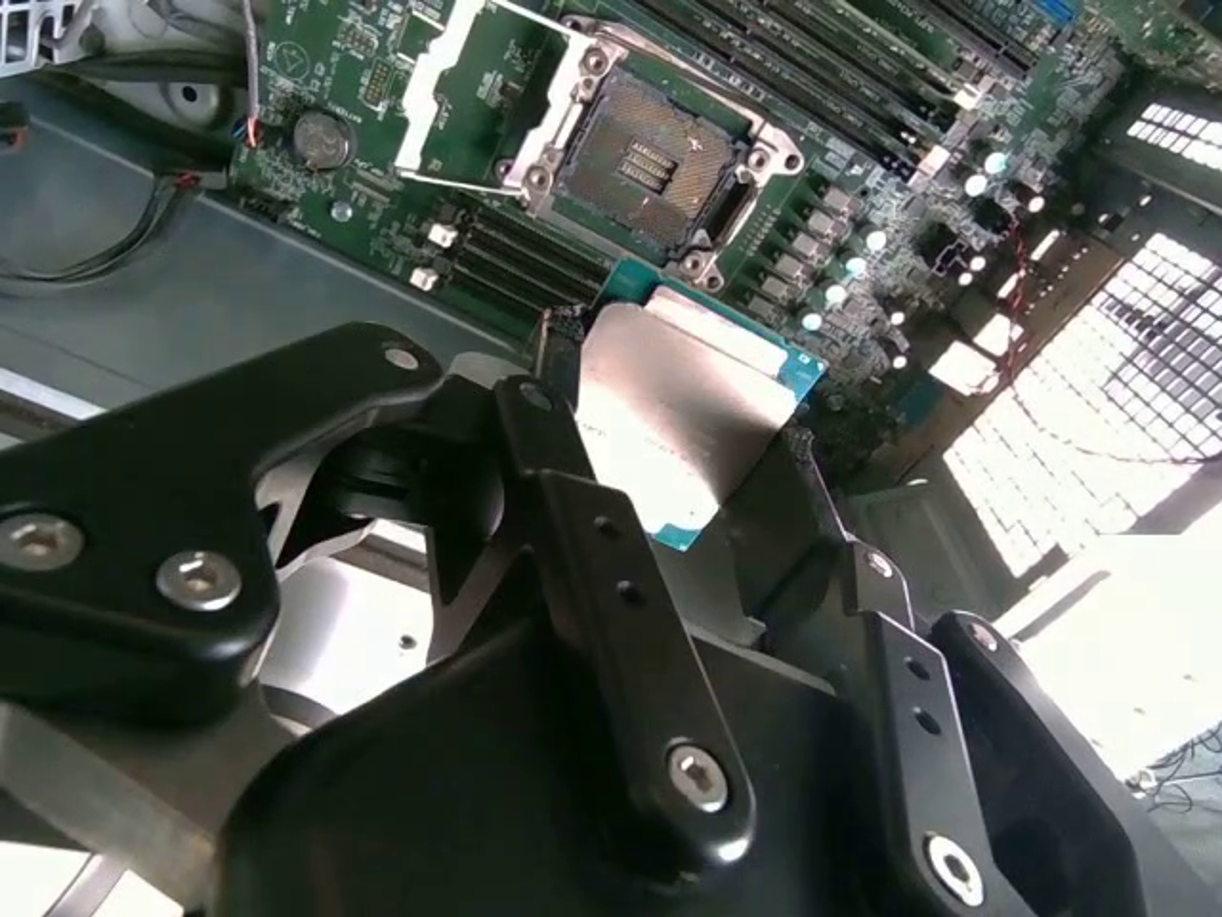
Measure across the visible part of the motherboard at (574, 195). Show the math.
Physical size: about 31.6 cm
Edges: (239, 195), (1045, 195)
Size in the image = 1045 - 239 = 806 px
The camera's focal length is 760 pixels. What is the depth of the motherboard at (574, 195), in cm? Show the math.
Depth = focal length * physical size / size in the image = 760 * 31.6 / 806 = 29.8 cm
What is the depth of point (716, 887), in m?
0.062
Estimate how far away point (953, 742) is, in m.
0.083
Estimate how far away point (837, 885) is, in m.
0.068
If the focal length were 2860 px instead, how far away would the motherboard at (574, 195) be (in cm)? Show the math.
Depth = focal length * physical size / size in the image = 2860 * 31.6 / 806 = 112.1 cm
